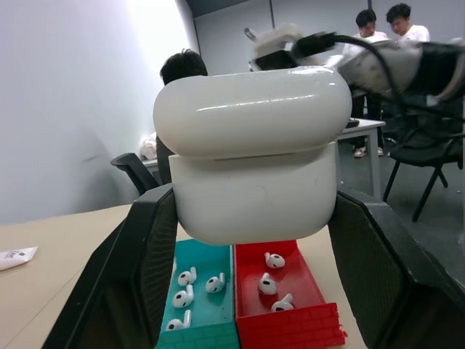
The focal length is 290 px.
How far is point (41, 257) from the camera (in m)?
0.509
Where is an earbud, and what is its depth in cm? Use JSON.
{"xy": [183, 298], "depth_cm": 30.2}
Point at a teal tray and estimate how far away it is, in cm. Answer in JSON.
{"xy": [212, 330], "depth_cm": 21.2}
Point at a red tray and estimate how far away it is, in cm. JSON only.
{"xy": [309, 326], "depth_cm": 21.6}
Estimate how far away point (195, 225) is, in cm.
8.8
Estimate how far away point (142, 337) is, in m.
0.066
